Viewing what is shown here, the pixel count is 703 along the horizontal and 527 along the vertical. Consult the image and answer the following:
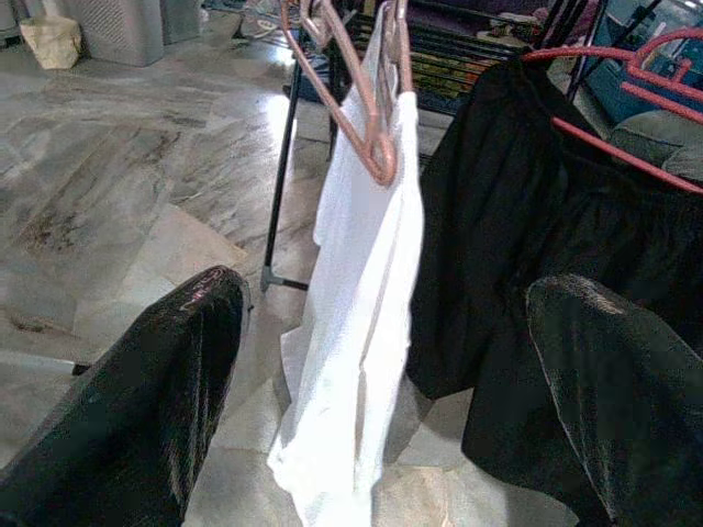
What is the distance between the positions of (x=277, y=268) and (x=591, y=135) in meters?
0.894

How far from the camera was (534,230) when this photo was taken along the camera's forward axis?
43.7 centimetres

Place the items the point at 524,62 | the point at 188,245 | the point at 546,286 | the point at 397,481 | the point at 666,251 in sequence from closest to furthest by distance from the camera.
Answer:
the point at 546,286 < the point at 666,251 < the point at 524,62 < the point at 397,481 < the point at 188,245

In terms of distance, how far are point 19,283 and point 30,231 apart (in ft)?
0.631

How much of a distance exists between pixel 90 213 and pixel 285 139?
0.649 meters

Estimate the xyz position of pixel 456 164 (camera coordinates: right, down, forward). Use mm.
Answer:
(114, -103, 475)

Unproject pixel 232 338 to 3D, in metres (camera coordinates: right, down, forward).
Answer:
(-0.023, 0.016, 0.089)

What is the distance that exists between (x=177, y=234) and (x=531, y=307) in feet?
4.087

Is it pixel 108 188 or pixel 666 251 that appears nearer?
pixel 666 251

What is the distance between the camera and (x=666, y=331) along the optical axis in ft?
0.233

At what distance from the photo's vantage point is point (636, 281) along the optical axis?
0.380m

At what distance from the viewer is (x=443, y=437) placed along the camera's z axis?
0.891 metres

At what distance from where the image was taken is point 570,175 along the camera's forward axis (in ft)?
1.322

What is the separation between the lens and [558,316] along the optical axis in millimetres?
89

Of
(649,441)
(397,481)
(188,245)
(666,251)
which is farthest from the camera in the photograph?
(188,245)

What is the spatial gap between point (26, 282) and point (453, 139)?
104.7cm

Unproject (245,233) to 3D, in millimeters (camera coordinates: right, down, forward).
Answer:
(-298, -77, 1275)

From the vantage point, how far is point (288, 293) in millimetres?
1121

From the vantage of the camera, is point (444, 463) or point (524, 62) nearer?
point (524, 62)

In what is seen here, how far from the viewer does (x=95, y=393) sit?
6.0 centimetres

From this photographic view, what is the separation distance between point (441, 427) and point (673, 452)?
91.3 centimetres

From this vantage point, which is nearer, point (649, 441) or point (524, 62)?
point (649, 441)

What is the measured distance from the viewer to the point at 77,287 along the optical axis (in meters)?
1.049
